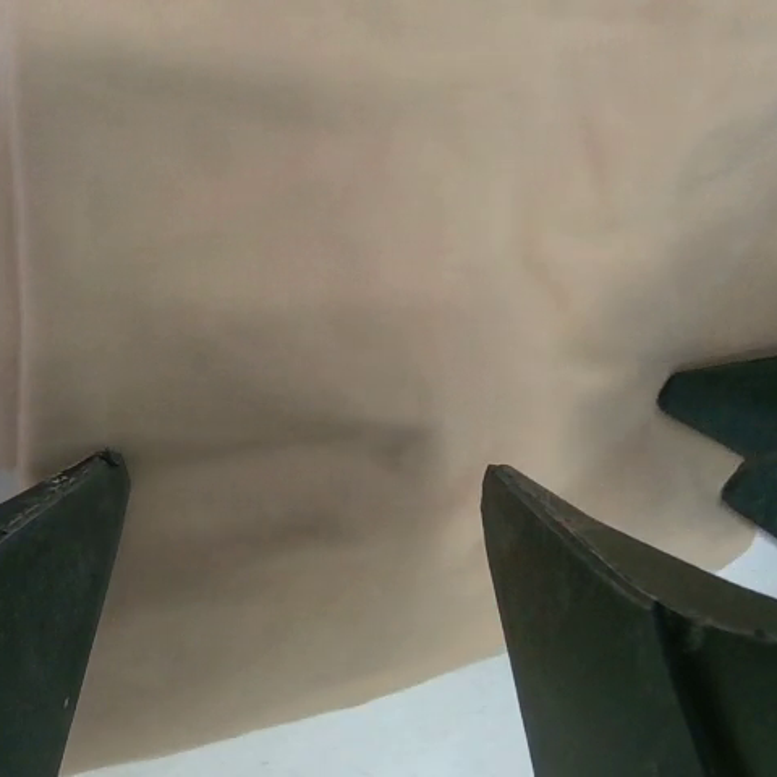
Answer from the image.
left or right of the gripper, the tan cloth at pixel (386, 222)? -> right
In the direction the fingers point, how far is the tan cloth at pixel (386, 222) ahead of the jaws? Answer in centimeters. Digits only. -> 6.7
